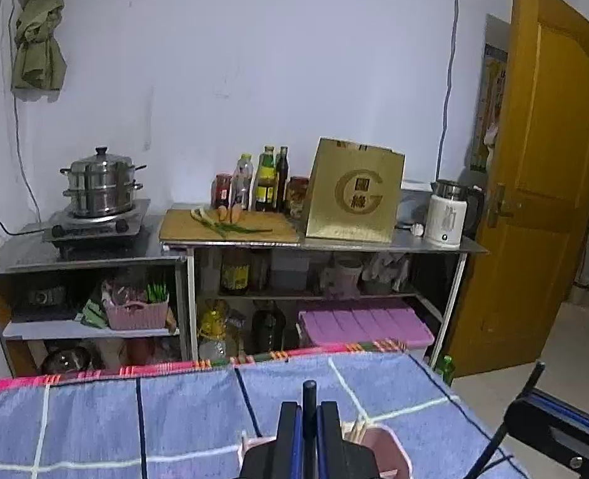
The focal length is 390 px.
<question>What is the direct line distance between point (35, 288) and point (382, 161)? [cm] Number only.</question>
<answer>126.6</answer>
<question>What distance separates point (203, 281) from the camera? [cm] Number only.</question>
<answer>150.6</answer>
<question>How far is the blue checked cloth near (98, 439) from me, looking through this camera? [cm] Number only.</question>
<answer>41.6</answer>
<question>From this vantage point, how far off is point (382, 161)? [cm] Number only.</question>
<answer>118.7</answer>
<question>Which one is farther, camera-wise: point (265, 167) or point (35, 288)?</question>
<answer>point (265, 167)</answer>
